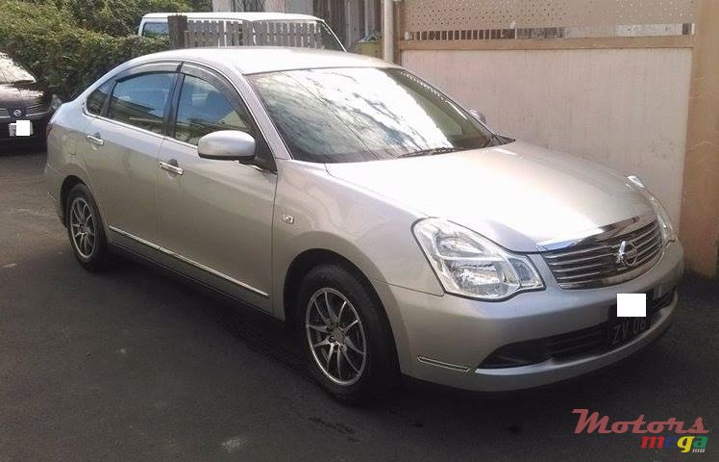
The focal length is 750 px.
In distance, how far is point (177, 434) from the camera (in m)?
3.44

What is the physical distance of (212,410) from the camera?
12.0 ft

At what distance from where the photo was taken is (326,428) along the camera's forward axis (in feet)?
11.4

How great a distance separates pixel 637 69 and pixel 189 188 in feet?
11.2

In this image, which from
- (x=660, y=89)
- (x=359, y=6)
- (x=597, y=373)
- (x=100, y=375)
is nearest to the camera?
(x=597, y=373)

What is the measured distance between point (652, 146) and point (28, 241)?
5.22 metres

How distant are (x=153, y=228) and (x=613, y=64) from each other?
3590 mm

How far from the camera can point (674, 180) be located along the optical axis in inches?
217

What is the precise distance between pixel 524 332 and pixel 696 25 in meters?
3.29

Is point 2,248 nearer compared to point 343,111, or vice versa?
point 343,111

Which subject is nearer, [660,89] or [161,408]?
[161,408]

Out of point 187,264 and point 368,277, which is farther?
point 187,264

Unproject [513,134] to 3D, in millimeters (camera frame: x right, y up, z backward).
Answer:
(1325, 830, -6484)

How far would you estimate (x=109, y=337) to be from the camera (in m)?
4.54

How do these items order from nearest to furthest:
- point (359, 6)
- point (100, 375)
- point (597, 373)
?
point (597, 373), point (100, 375), point (359, 6)

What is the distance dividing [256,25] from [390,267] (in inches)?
271

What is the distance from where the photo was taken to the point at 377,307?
3.38 meters

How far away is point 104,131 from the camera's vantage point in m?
5.27

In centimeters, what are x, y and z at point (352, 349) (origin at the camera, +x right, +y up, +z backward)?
(-3, -56, -359)

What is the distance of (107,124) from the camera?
531 centimetres

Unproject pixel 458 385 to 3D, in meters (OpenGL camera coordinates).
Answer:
(0.42, -0.65, -3.20)

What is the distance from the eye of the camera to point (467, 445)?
333 centimetres

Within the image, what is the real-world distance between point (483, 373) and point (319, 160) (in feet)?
4.56
